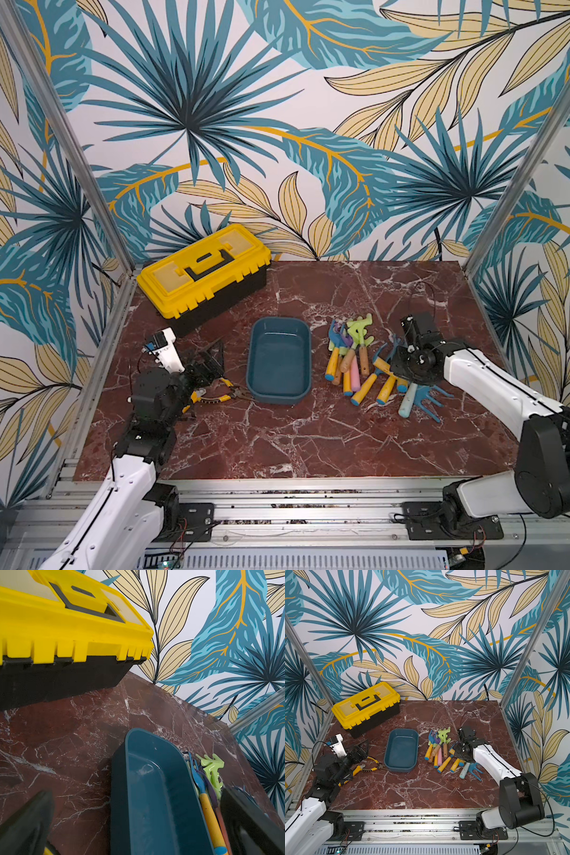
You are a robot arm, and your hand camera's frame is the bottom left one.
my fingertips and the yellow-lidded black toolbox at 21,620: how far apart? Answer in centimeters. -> 18.6
